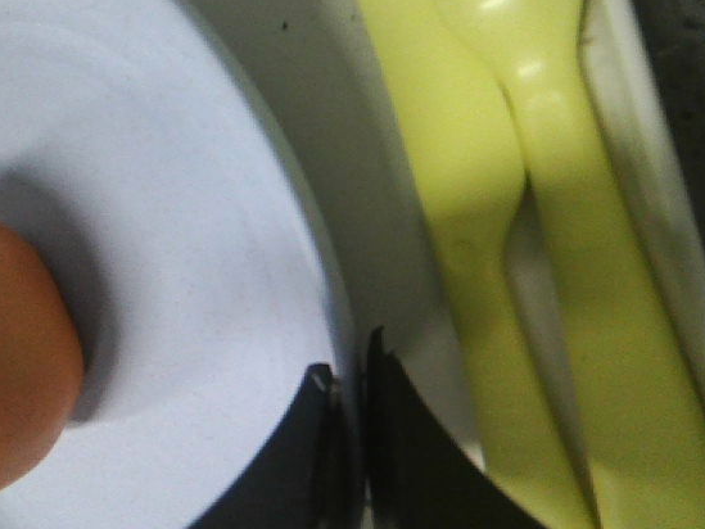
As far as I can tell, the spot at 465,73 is eleven centimetres from the camera.
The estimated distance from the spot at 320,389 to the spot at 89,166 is ten centimetres.
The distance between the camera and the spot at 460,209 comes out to twelve centimetres.
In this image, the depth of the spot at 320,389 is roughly ten centimetres.
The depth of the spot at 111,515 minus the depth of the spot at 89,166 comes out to three centimetres.
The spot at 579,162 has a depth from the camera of ten centimetres.
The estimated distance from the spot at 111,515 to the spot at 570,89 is seventeen centimetres.
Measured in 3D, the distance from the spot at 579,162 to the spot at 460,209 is two centimetres.
